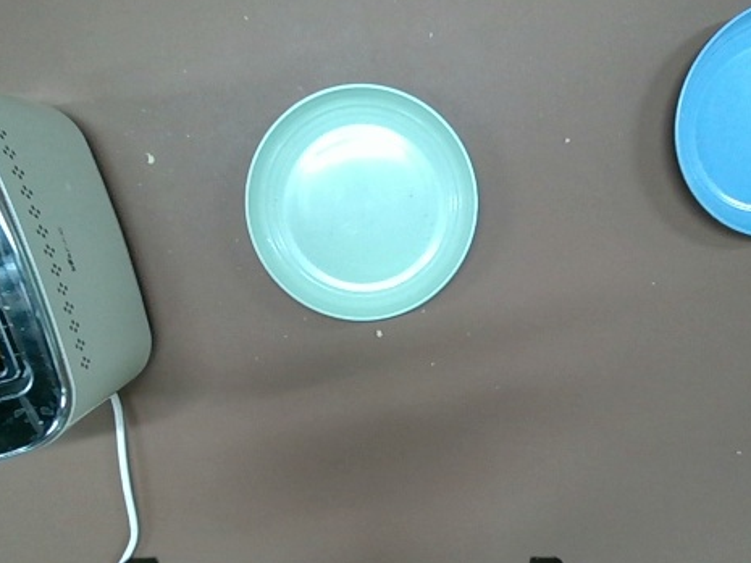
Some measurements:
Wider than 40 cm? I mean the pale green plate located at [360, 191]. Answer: No.
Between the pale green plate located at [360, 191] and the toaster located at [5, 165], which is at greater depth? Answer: pale green plate
